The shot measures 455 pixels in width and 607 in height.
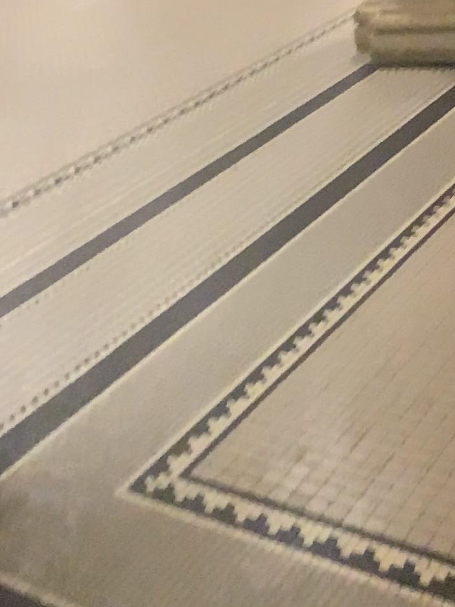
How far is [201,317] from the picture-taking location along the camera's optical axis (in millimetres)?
2999

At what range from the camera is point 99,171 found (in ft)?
14.3

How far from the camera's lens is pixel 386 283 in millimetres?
2986

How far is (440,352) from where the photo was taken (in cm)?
261

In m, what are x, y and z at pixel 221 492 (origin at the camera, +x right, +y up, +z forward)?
(-0.01, -0.40, 2.25)

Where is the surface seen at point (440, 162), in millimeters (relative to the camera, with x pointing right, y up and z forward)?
(773, 514, 3754)

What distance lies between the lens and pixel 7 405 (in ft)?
9.00

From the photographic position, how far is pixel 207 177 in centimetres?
406

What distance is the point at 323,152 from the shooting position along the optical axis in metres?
4.08

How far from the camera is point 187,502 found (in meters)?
2.24

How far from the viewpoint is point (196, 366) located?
2.76 meters
